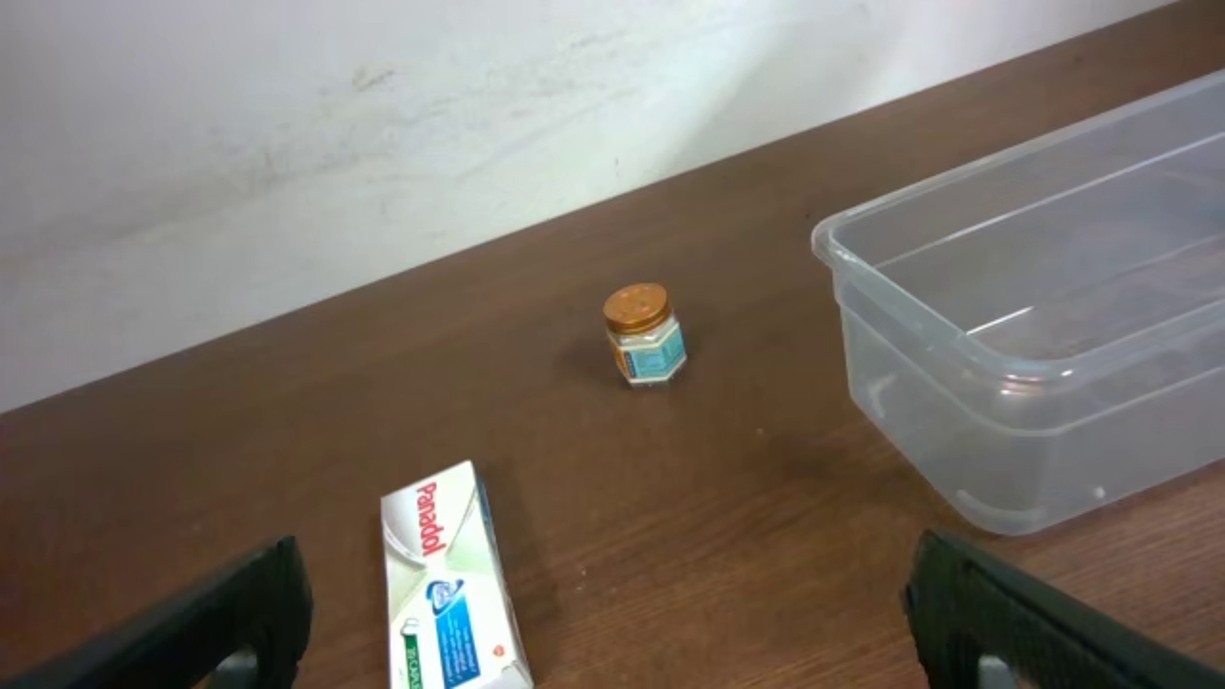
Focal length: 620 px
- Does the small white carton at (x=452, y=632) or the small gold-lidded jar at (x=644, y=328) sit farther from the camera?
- the small gold-lidded jar
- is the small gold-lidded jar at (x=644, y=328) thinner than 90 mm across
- yes
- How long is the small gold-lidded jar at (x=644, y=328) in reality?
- 61 mm
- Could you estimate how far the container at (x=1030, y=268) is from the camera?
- 328 mm
